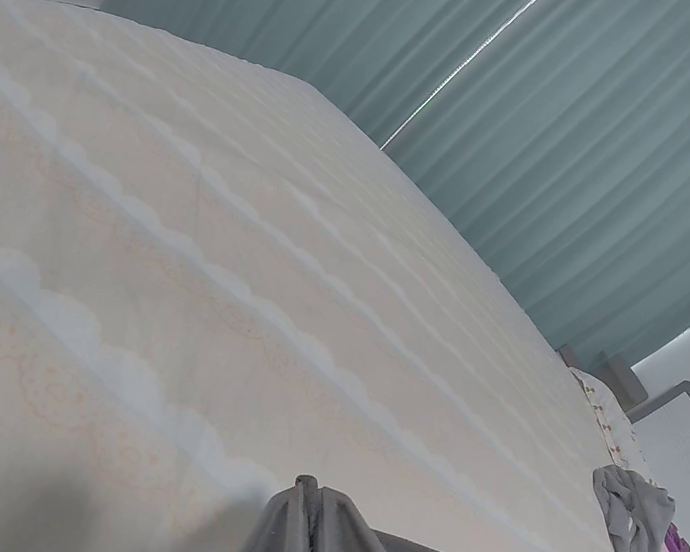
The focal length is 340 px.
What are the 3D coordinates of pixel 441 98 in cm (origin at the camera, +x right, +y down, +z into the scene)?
(40.0, -72.8, 133.1)

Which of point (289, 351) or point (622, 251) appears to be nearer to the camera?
point (289, 351)

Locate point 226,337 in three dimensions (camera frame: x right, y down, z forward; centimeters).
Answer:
(-5.2, 2.6, 14.3)

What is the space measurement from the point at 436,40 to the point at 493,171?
1.909ft

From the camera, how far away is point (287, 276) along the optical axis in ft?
0.691

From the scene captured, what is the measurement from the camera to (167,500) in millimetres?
81

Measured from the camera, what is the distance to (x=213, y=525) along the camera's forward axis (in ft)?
0.282

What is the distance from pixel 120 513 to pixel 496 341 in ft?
1.773

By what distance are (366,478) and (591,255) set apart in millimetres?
1722

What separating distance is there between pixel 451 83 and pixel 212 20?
1.138 meters

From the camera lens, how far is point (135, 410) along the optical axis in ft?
0.304

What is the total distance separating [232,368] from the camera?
13.4 centimetres

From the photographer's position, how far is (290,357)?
0.165 meters

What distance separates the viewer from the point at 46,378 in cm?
7.6

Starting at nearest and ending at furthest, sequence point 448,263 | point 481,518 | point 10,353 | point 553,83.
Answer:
point 10,353 < point 481,518 < point 448,263 < point 553,83

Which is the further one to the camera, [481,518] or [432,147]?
[432,147]

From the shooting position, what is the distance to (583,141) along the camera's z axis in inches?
49.33

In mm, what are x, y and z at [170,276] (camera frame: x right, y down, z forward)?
(-78, -1, 142)

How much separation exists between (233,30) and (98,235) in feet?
5.732

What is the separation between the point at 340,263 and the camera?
0.279 meters

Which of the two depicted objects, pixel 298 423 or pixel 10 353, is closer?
pixel 10 353

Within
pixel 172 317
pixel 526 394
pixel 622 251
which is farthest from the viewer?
pixel 622 251

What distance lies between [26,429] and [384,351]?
207 mm
